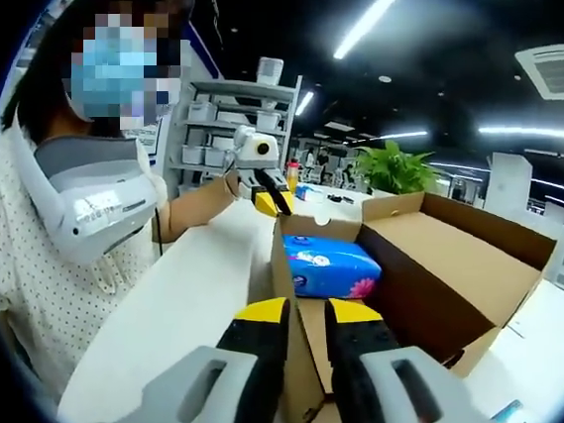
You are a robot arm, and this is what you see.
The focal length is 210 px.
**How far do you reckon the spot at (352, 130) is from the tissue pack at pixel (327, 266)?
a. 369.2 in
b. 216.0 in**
b

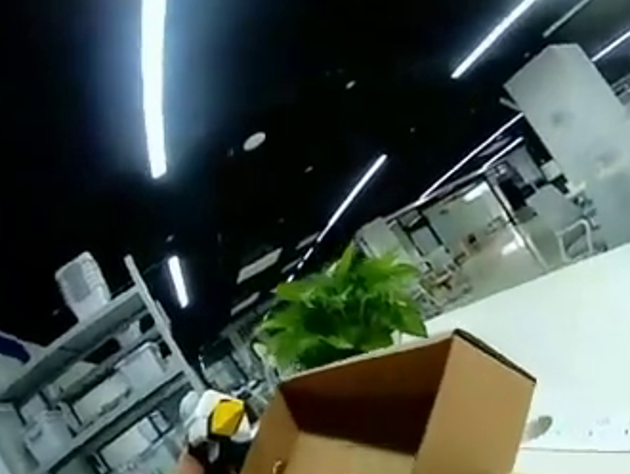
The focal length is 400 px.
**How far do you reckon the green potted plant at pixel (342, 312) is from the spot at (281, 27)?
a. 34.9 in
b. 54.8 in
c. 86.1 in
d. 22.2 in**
c

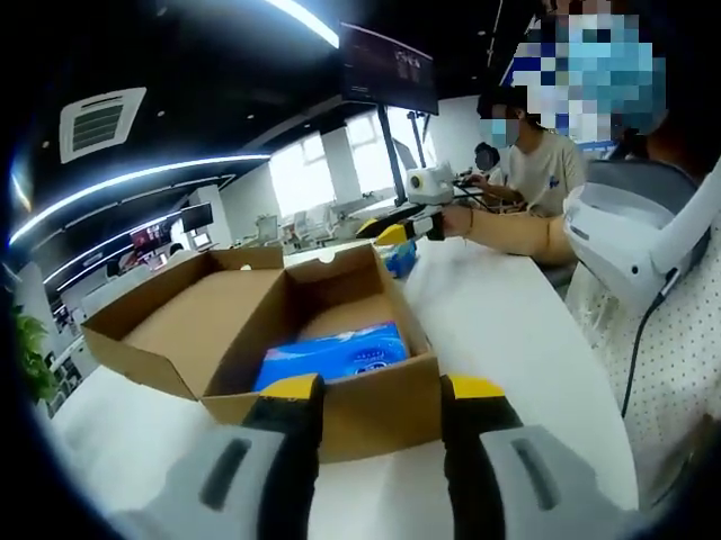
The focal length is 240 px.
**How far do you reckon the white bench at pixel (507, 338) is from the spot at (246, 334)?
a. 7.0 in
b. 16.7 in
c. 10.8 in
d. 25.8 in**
c

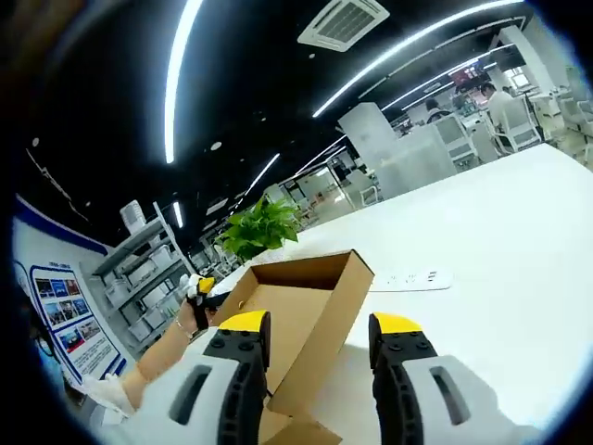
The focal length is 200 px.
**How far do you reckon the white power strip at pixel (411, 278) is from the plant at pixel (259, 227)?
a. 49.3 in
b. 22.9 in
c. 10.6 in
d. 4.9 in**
b

